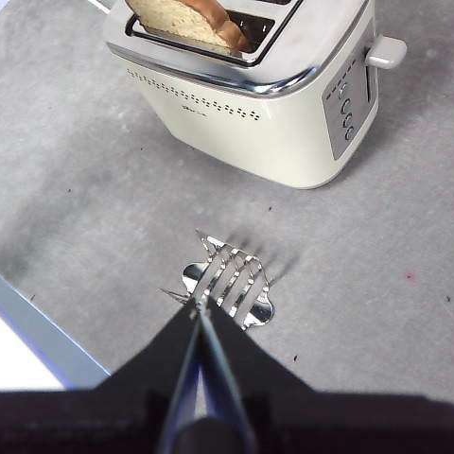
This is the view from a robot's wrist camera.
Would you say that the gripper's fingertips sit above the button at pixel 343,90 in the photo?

no

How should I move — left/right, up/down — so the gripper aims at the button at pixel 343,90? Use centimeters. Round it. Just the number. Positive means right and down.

[+12, -5]

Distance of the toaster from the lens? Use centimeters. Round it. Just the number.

34

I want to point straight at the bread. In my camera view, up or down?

up

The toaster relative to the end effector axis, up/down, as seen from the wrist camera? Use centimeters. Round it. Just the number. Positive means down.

-4

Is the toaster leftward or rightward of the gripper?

right

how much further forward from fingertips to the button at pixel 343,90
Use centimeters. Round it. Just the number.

27

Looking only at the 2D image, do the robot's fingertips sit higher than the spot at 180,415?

yes

